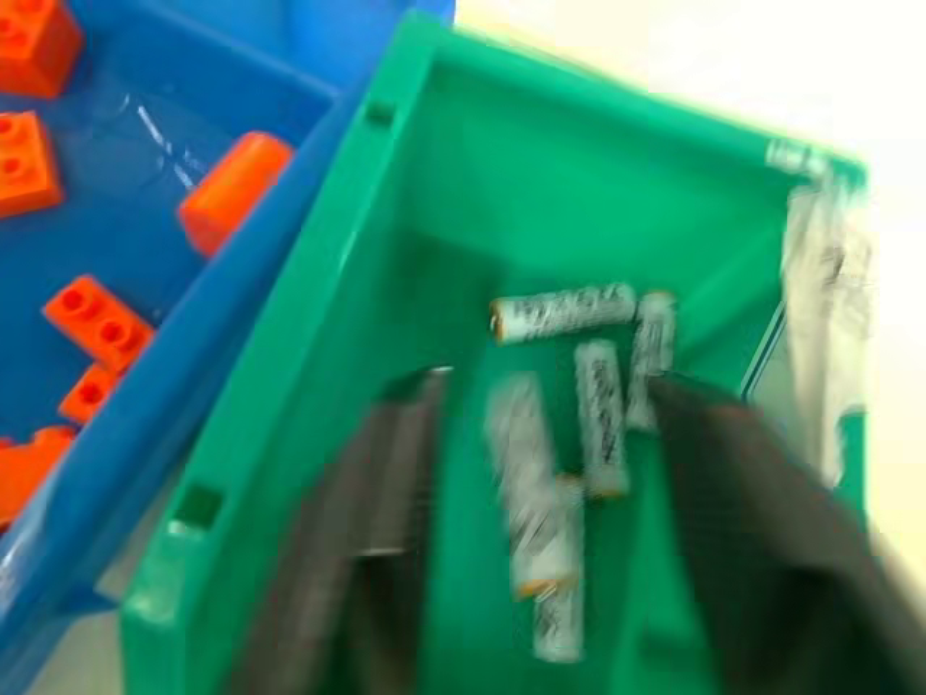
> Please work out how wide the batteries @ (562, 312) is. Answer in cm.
1.4 centimeters
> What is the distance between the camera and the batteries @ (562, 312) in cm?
18.8 centimeters
